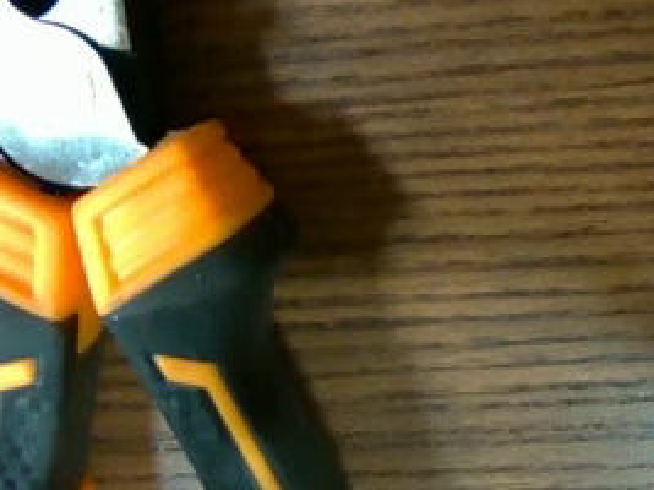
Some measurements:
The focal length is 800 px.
[request] is the camera less than 4 cm away from the surface at column 214, row 241
(a) Yes (b) No
[reply] (b)
[request] depth of the surface at column 398, row 233
(a) 15 cm (b) 10 cm
[reply] (b)
[request] So is the surface at column 366, row 45 further from the camera than 5 cm, would you say?
(a) Yes (b) No
[reply] (a)
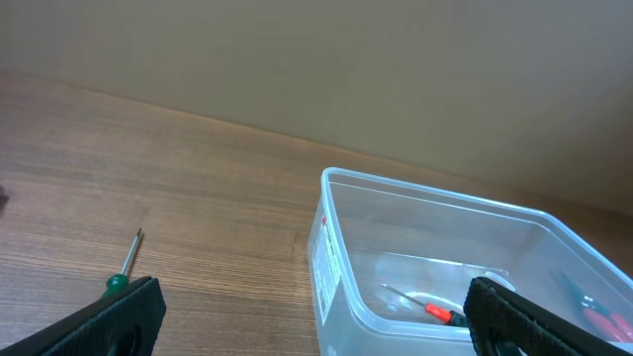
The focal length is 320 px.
[request] is the camera less than 10 cm away from the surface at column 120, row 266
(a) Yes (b) No
[reply] (b)
[request] depth of the surface at column 549, row 127
(a) 67 cm (b) 33 cm (c) 16 cm
[reply] (a)
[request] So is the surface at column 182, row 179 further from the camera than 60 cm, would you say?
(a) No (b) Yes
[reply] (a)
